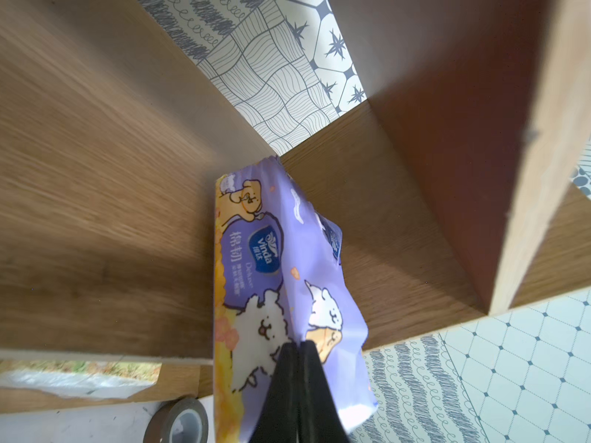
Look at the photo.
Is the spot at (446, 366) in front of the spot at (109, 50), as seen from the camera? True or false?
false
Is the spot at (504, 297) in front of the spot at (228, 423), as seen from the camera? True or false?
false
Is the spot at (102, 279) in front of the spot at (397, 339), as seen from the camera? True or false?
true
